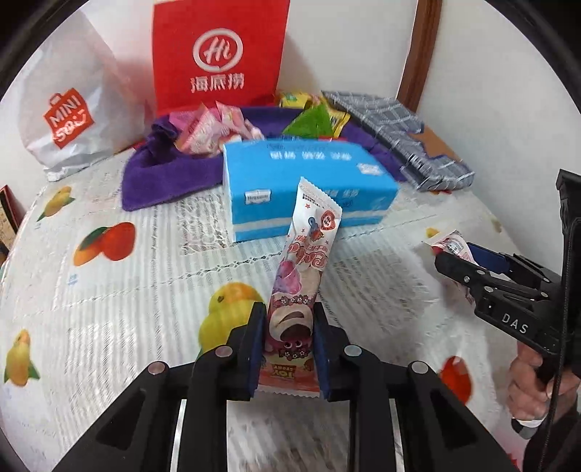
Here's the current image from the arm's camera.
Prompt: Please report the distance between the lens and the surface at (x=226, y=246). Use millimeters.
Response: Estimated at 188 mm.

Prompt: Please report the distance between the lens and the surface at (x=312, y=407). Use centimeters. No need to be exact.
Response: Roughly 11 cm from the viewpoint.

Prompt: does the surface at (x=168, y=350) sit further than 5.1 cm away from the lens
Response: yes

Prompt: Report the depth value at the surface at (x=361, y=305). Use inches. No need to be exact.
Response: Roughly 6 in from the viewpoint.

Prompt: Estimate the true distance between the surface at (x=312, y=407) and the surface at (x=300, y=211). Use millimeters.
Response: It's about 120 mm.

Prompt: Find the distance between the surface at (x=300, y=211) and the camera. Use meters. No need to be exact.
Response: Roughly 0.12 m from the viewpoint.

